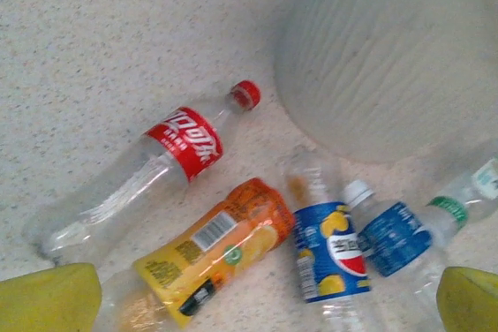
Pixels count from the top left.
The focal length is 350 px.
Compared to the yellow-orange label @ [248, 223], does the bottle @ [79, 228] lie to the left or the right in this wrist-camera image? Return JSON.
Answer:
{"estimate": "left"}
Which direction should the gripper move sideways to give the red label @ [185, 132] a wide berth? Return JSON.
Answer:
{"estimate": "right"}
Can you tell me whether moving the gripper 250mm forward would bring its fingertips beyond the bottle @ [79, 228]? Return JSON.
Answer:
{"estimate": true}
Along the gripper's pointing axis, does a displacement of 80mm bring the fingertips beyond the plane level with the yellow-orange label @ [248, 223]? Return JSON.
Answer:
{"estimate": false}
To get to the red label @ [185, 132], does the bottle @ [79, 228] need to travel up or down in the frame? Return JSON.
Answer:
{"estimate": "up"}
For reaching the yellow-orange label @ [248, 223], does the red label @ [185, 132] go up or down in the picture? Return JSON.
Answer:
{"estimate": "down"}
